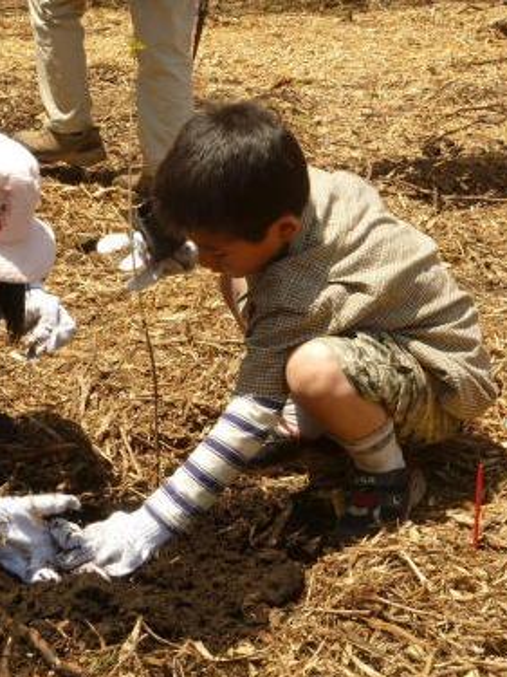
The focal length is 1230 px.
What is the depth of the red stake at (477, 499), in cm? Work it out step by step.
Edge pixels: (481, 460), (476, 548)
Real size ~ 20.4 cm
Size in the image = sqrt((481 - 476)**2 + (548 - 460)**2) = 88 px
Depth = focal length * real size / size in the image = 1230 * 20.4 / 88 = 285.1 cm
